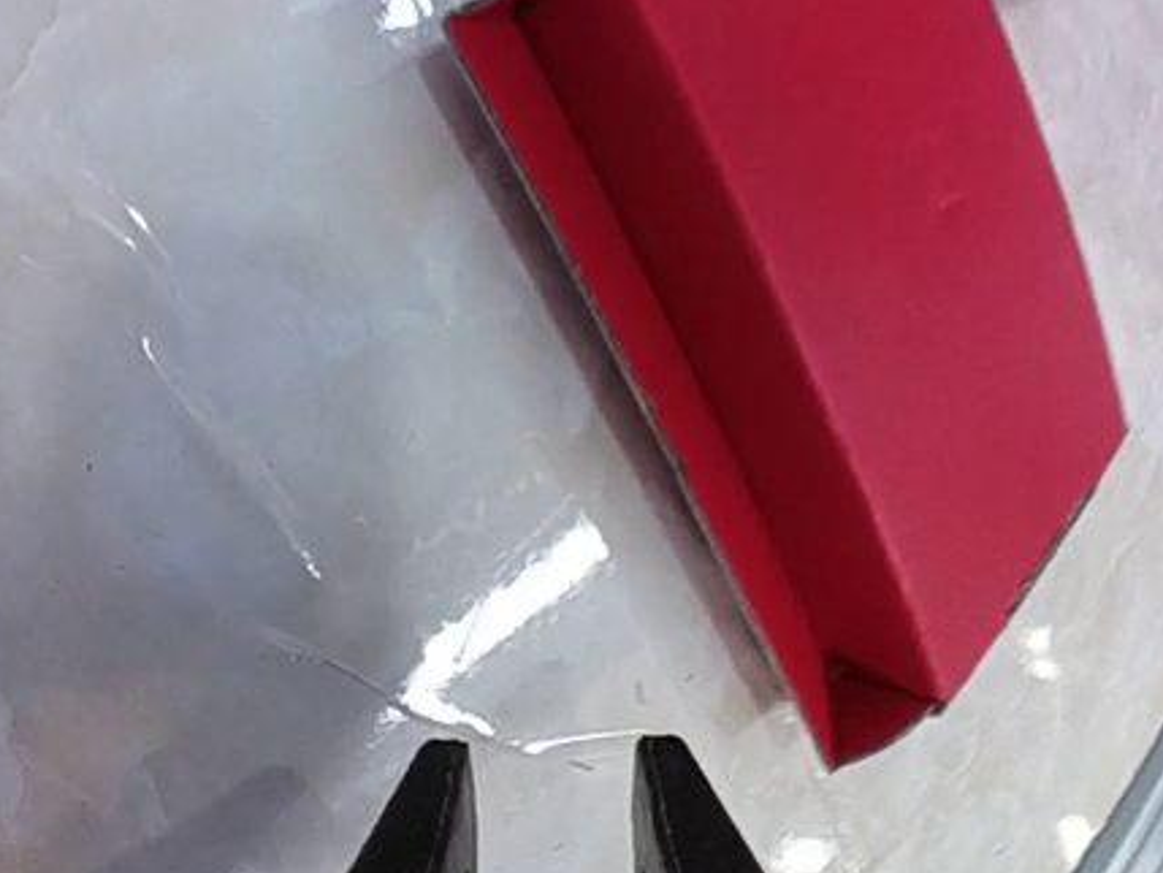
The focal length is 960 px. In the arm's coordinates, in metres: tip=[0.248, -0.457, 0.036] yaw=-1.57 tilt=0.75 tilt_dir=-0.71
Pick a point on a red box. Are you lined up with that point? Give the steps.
Red box: at (757, 101)
Where the gripper would land if lowered straight down: (441, 704)
Offset right in the image ≈ 0.035 m
Offset up in the image ≈ 0.077 m
Image right, in the arm's axes = (cos(yaw), sin(yaw)) = (cos(-1.57), sin(-1.57)) = (0.001, -1.000)
Image up, in the arm's axes = (-sin(yaw), cos(yaw)) = (1.000, 0.001)
Move = offset right × image right + offset up × image up = 0.035 × (0.001, -1.000) + 0.077 × (1.000, 0.001) = (0.077, -0.035) m
Target = tip + move = (0.248, -0.457) + (0.077, -0.035) = (0.325, -0.492) m
Distance to move = √(0.077² + (-0.035)²) = 0.085 m
Lined up (within 0.02 m)? 0.085 ≥ 0.02, so no
